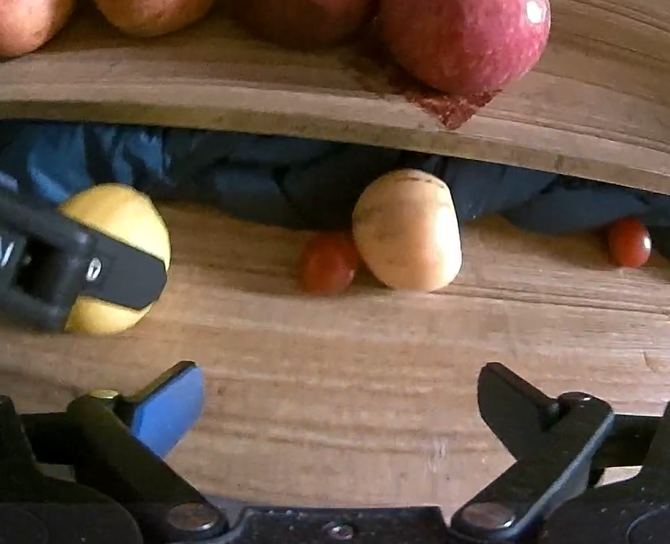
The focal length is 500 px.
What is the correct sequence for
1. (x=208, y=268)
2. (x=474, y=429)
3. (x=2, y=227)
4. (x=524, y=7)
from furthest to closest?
(x=208, y=268) > (x=474, y=429) > (x=524, y=7) > (x=2, y=227)

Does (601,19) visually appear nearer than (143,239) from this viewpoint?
No

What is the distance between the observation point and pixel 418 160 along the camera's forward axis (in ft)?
0.698

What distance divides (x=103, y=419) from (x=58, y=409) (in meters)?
0.120

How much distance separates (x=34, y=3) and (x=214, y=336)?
0.556 ft

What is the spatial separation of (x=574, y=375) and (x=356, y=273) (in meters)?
0.107

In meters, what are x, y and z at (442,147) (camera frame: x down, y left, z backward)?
(-0.048, -0.042, -0.190)

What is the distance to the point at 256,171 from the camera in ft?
0.718

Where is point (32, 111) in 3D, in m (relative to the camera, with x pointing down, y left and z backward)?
(-0.070, 0.135, -0.188)

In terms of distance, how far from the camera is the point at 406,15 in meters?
0.170

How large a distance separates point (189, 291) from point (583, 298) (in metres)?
0.182

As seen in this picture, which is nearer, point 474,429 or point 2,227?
point 2,227

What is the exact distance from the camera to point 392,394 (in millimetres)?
194

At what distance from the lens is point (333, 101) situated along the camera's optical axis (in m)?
0.188

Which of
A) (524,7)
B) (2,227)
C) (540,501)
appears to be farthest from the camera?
(524,7)

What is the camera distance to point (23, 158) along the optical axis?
19.9cm

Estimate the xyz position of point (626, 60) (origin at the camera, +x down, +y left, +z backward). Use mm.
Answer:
(-115, -160, -228)

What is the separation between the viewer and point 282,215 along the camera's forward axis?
0.230 meters

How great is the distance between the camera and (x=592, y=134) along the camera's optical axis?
19.2cm

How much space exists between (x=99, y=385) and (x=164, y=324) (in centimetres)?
3.8

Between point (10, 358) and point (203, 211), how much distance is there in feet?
0.376

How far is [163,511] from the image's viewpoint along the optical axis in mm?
58

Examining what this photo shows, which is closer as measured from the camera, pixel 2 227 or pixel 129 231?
pixel 2 227
